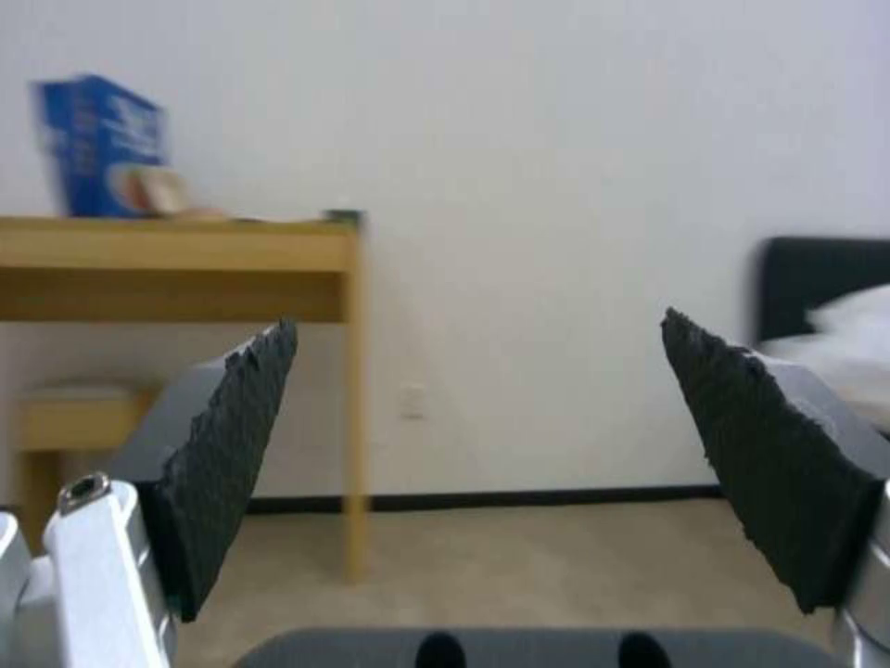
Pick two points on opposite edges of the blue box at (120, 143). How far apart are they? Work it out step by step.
True size ≈ 34.3 cm
Edges: (48, 155), (163, 137)
Size in pixels = √((163 - 48)² + (155 - 137)²) = 116 px
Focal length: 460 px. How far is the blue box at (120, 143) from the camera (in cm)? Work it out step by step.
Distance = focal length × true size / size in pixels = 460 × 34.3 / 116 = 136.0 cm
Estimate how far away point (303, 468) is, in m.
1.793
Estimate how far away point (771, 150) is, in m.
1.930
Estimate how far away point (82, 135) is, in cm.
128.3
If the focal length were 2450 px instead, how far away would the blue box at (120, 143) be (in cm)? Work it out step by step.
Distance = focal length × true size / size in pixels = 2450 × 34.3 / 116 = 724.4 cm
